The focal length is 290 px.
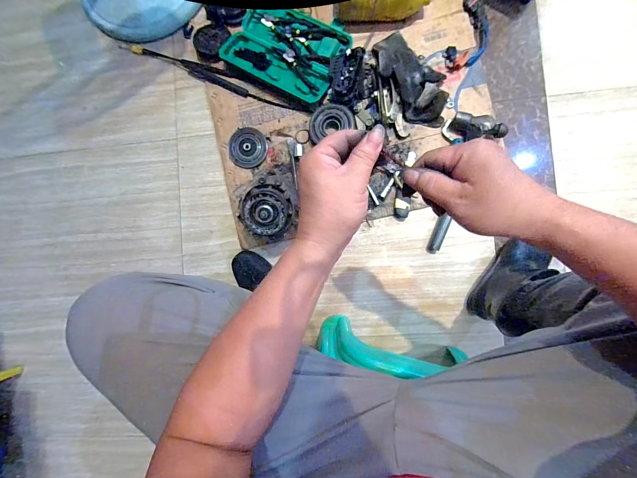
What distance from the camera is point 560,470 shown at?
30.0cm

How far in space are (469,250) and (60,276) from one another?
111.0 cm

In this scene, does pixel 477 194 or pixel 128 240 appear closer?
pixel 477 194

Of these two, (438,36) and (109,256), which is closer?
(438,36)

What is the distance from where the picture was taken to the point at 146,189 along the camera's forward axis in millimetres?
833

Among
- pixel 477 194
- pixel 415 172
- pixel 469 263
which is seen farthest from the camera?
pixel 469 263

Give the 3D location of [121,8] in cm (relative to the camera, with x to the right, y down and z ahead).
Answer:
(-56.2, -66.1, 83.6)

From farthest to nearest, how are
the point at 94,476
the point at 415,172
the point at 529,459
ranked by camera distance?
the point at 94,476 → the point at 529,459 → the point at 415,172

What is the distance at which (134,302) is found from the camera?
300 mm

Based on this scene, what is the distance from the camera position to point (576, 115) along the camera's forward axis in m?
0.696

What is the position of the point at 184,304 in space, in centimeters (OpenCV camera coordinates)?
(-15.2, 7.4, 33.2)

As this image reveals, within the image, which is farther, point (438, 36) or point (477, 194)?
point (438, 36)

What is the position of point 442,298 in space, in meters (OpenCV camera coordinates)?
(0.308, 0.149, 0.726)

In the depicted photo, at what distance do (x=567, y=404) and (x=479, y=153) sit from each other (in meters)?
0.284

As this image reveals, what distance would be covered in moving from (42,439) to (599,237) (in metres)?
1.257

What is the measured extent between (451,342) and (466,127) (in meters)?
0.515

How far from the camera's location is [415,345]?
71.9cm

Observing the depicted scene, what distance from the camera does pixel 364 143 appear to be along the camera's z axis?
0.265 m

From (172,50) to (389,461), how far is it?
1.072 meters

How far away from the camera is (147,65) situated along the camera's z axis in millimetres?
859

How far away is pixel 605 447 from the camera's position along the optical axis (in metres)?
0.286

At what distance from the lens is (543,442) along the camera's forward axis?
12.13 inches

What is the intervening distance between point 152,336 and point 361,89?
682mm
